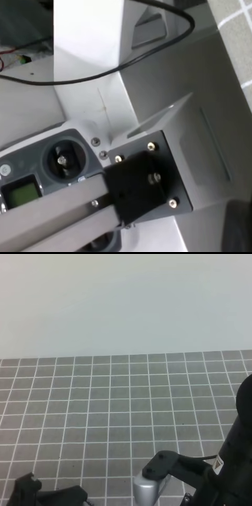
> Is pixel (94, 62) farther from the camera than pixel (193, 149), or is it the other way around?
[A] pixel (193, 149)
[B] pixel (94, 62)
B
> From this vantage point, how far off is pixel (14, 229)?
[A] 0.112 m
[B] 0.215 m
B
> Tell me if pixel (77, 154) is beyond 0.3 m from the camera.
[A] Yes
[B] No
A
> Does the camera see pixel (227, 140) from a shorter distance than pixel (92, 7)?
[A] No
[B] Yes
A
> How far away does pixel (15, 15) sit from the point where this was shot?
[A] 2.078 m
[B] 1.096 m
B
